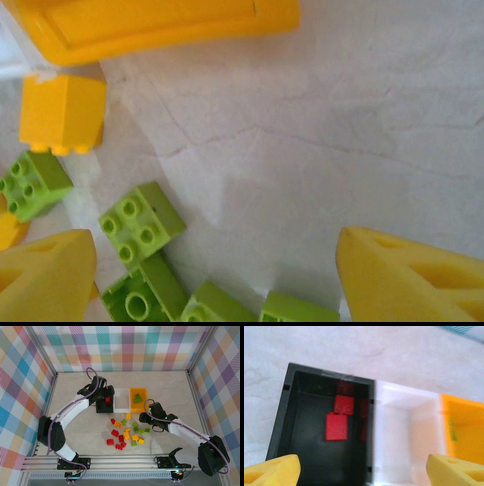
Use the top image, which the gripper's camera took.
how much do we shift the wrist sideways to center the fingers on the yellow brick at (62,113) 78 mm to the left
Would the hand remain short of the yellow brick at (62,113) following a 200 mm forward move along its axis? no
